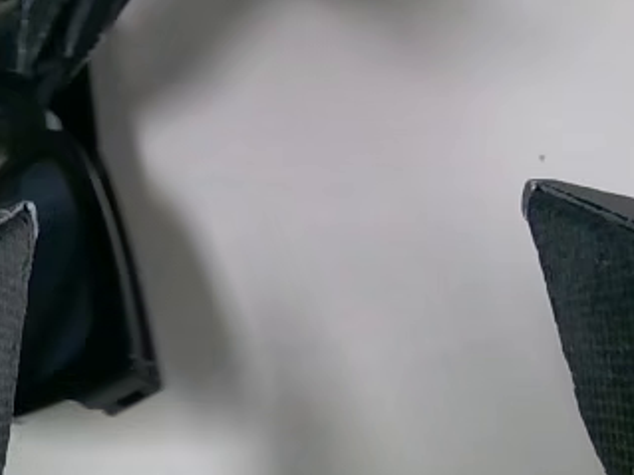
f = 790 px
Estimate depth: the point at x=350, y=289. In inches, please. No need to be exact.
8 inches
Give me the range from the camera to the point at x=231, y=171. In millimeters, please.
220 millimeters
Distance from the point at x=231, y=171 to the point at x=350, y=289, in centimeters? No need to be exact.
5 centimeters
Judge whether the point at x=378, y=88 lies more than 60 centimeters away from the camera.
no
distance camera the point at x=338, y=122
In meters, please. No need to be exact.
0.24 meters
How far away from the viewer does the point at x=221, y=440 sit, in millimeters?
183 millimeters
